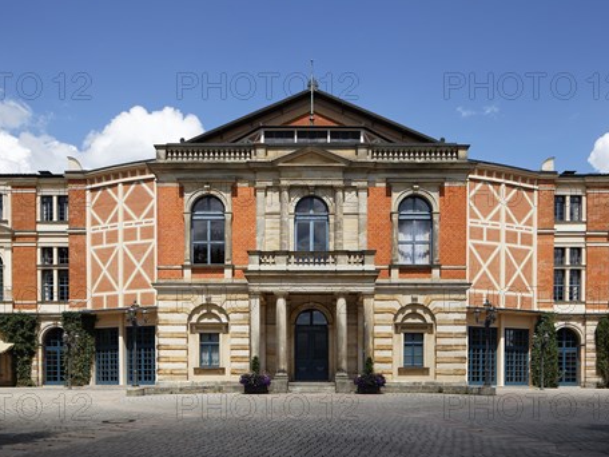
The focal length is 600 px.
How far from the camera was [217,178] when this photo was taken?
30547mm

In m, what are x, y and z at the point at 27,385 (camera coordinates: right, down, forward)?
(-17.10, 9.68, 37.10)

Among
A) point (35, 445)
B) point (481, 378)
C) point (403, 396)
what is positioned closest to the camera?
point (35, 445)

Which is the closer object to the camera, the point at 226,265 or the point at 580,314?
the point at 226,265

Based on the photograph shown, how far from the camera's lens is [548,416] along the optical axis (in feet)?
65.0

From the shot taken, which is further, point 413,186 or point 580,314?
point 580,314

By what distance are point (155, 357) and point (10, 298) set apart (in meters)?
10.7

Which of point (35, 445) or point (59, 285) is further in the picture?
point (59, 285)

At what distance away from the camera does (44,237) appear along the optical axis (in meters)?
38.0

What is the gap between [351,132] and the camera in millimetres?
32199

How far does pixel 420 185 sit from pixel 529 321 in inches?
493

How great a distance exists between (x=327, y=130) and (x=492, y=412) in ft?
56.0

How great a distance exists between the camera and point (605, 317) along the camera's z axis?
3708cm

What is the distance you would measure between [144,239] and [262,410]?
17047 millimetres

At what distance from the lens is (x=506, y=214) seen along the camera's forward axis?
35.9m

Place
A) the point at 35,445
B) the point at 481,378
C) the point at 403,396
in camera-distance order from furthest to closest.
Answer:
the point at 481,378, the point at 403,396, the point at 35,445

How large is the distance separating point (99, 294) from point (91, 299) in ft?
2.43

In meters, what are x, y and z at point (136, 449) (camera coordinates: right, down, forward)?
(-3.66, 4.82, 13.10)

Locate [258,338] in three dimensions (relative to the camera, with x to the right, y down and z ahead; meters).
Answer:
(-2.18, 5.22, 28.46)

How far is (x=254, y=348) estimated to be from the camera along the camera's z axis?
28.3m

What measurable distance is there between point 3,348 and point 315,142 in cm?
2255

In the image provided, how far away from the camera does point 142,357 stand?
35510 millimetres

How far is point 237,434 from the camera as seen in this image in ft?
49.8
